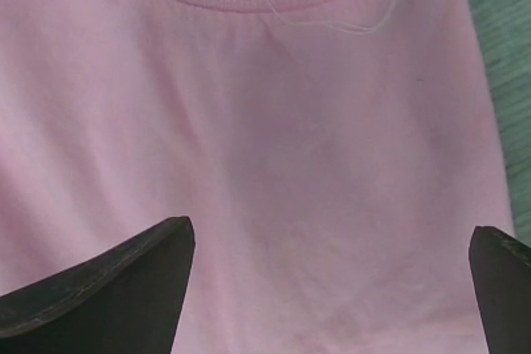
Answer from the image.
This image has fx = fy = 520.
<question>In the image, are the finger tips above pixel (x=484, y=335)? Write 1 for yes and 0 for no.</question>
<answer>1</answer>
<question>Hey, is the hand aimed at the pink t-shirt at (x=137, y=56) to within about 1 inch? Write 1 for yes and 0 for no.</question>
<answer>0</answer>
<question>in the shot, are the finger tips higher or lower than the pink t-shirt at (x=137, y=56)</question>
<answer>lower</answer>
